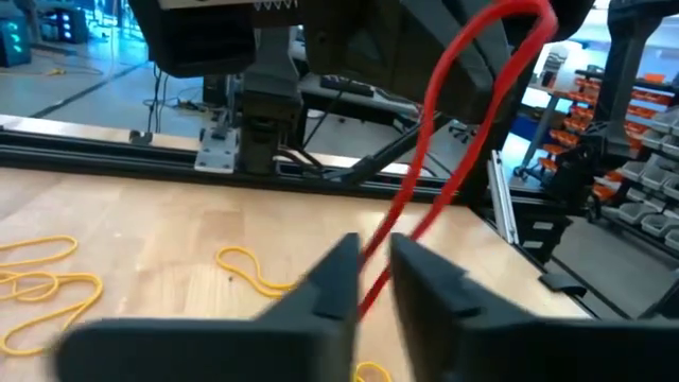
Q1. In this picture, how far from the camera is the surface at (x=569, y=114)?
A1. 10.9 ft

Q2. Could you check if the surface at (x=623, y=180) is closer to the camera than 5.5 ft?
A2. no

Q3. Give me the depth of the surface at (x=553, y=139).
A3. 11.2 ft

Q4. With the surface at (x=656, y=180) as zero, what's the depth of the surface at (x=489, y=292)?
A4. -8.6 ft

